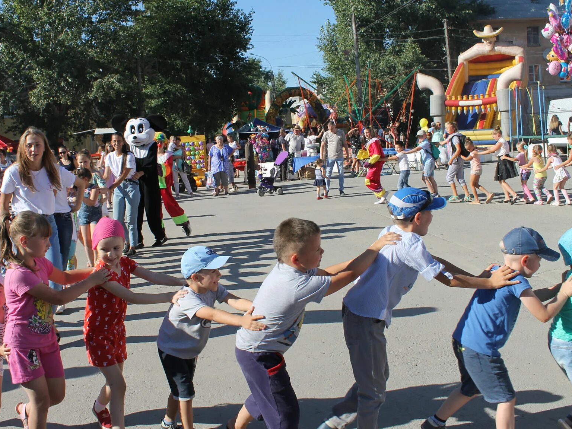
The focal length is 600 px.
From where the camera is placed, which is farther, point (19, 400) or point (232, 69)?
point (232, 69)

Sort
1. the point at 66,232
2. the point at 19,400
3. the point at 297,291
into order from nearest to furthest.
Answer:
the point at 297,291, the point at 19,400, the point at 66,232

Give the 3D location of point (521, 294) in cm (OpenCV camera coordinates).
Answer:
(112, 38, 293)

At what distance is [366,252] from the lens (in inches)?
118

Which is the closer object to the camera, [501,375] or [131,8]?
[501,375]

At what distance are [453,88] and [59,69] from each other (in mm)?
20772

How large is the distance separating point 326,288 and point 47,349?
148cm

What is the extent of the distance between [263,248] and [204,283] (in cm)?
578

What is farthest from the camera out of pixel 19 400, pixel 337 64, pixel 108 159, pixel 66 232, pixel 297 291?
pixel 337 64

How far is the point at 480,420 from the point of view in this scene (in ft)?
11.3

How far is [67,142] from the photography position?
42.6 m

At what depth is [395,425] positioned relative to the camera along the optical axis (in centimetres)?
342

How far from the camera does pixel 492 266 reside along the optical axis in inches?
126

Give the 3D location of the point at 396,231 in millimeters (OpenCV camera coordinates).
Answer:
(565, 89, 3110)

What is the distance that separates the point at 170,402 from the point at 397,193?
1693 mm

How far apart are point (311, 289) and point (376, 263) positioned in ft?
1.39

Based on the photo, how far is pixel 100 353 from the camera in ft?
10.6

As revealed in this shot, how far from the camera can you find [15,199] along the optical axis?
5.10 meters

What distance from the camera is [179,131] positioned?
3881 centimetres

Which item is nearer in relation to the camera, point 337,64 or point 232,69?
point 232,69

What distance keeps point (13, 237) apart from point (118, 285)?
60cm

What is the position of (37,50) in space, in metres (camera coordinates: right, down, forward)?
(-13.76, -9.09, 32.97)

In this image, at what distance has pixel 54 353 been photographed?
123 inches
